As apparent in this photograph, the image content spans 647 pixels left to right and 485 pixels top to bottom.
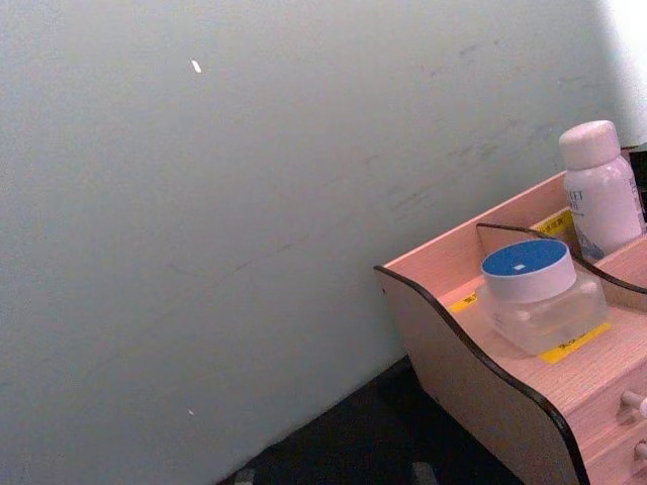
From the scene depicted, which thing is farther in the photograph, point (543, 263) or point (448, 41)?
point (448, 41)

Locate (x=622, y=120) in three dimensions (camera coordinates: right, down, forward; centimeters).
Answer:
(43.4, -16.9, 57.6)

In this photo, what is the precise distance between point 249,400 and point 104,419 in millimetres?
147

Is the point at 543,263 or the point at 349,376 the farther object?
the point at 349,376

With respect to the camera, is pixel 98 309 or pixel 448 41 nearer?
pixel 98 309

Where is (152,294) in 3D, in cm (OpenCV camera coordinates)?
(-17.4, 5.8, 39.8)

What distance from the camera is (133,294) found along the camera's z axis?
0.392 metres

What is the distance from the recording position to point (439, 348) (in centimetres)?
34.4

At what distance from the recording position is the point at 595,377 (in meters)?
0.283

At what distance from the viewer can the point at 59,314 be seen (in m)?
0.374

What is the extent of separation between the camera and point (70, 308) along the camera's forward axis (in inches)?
14.81

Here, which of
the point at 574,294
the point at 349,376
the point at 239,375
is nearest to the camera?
the point at 574,294

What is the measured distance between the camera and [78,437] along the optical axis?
397 mm

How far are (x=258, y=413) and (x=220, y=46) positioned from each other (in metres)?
0.395

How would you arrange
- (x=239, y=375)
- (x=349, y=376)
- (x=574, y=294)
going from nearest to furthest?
(x=574, y=294) → (x=239, y=375) → (x=349, y=376)

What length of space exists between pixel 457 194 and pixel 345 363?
250 millimetres

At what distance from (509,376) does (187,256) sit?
0.306m

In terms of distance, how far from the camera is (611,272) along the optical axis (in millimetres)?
353

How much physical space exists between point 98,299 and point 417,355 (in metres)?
0.319

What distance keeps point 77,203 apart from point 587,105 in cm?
64.1

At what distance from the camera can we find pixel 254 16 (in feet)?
1.284

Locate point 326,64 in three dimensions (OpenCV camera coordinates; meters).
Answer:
(0.001, -0.183, 0.421)

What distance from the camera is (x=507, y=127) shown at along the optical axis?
0.509 m
